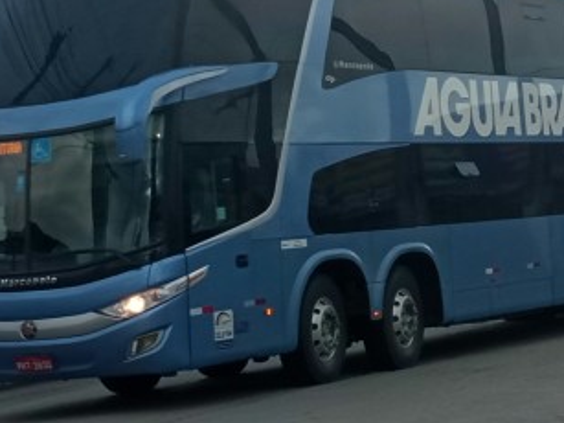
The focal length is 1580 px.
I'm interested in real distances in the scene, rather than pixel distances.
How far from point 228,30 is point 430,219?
370cm

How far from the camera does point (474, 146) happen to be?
1783cm

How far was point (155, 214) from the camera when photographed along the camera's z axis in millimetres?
13643

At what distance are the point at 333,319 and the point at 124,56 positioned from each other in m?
3.53

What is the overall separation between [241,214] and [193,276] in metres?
0.94

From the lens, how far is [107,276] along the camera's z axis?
1361cm

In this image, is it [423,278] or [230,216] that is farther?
[423,278]

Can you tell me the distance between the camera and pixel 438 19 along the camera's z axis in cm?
1737

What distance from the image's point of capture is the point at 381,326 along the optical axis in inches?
637

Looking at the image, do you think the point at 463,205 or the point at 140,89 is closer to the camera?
the point at 140,89

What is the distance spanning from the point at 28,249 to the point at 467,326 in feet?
33.9

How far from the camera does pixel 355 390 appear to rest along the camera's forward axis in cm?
1478

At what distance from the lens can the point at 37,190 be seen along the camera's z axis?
13.9 m

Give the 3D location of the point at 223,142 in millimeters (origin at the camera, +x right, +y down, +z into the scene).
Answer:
(-534, -626, 14396)

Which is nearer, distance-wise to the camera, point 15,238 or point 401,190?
point 15,238

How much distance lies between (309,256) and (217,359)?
162cm

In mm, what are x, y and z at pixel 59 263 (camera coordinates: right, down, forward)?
(-1924, 452, 13762)

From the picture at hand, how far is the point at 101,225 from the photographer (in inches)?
538

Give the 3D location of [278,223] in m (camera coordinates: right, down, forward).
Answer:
(-0.03, 0.11, 14.93)

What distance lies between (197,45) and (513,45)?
5.72 metres

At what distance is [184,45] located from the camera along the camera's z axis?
14032 millimetres
